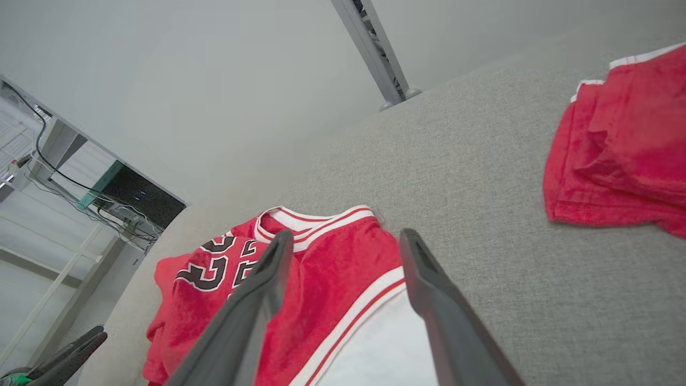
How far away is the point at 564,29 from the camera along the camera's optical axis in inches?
19.55

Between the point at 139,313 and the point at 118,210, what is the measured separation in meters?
1.323

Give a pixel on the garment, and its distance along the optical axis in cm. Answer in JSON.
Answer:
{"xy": [333, 268], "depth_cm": 21.6}

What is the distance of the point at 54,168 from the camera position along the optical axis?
1031mm

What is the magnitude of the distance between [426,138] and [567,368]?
22.0 centimetres

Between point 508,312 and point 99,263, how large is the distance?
97.98 inches

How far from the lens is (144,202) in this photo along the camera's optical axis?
5.105 ft

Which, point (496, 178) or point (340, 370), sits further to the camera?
point (496, 178)

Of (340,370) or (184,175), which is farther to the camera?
(184,175)

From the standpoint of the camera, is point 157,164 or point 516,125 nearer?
point 516,125

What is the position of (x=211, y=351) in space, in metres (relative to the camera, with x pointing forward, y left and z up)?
(0.058, 0.029, -0.036)

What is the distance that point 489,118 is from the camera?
256 millimetres

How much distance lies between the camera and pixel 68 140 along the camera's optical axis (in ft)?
3.191

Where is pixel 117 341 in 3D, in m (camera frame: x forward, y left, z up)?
(0.404, 0.357, -0.239)

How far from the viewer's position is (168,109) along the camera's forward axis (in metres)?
0.785

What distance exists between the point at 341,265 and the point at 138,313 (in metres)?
0.405

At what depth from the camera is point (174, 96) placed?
748mm

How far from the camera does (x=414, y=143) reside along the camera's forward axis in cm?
29.3
